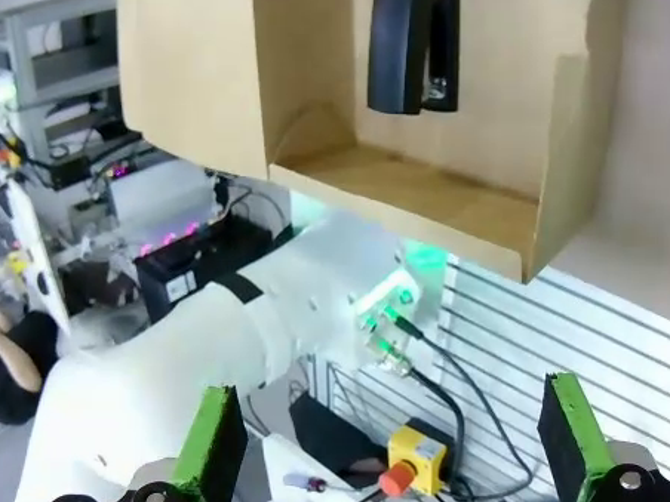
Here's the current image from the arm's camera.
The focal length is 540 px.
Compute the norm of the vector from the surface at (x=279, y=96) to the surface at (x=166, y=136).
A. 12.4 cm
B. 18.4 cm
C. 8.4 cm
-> A. 12.4 cm
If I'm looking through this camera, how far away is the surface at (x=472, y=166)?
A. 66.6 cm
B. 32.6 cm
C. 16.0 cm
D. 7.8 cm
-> B. 32.6 cm
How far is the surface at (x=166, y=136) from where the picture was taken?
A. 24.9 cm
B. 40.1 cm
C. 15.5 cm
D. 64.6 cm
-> B. 40.1 cm
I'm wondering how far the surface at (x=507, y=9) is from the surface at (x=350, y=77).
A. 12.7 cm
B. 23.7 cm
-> A. 12.7 cm
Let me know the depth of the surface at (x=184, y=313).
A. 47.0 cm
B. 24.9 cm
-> A. 47.0 cm
